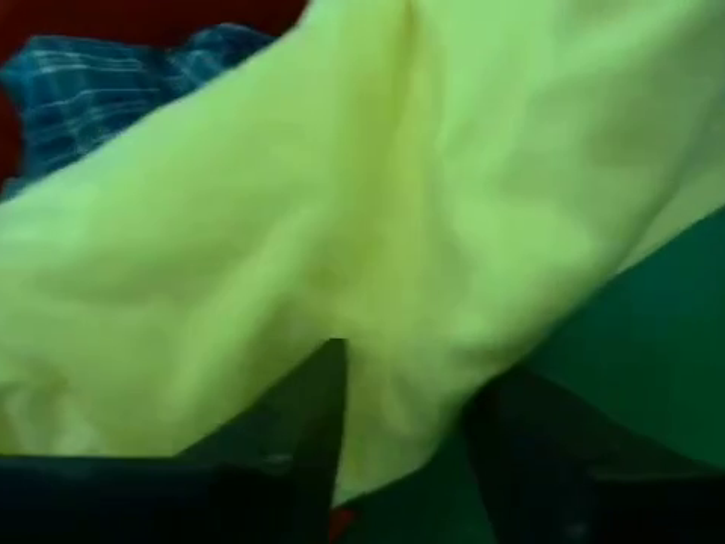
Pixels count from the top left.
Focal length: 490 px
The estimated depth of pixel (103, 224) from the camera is 11 centimeters.
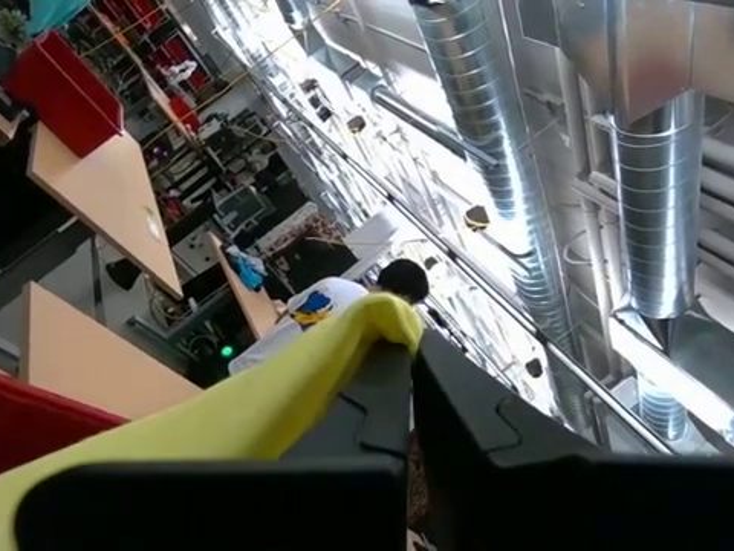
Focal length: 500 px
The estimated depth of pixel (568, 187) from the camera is 367 centimeters.
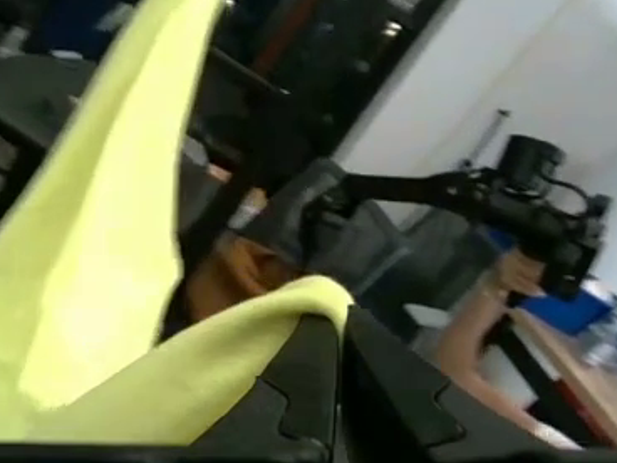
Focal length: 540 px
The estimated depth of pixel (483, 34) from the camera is 293 centimeters.
